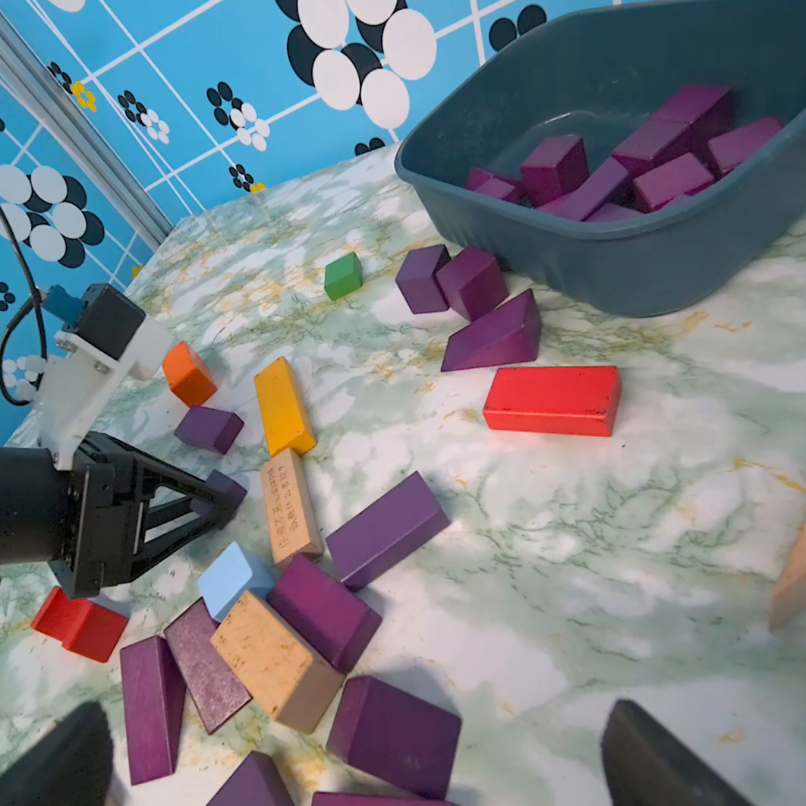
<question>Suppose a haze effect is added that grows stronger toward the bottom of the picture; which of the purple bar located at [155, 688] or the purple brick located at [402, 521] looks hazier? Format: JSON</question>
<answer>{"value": "the purple bar"}</answer>
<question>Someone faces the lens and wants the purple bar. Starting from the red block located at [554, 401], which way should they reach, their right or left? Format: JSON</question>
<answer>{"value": "right"}</answer>
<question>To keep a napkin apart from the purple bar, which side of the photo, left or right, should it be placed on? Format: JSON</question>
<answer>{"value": "right"}</answer>
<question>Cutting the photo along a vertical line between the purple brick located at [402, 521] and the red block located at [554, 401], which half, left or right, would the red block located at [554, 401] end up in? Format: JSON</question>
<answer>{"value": "right"}</answer>
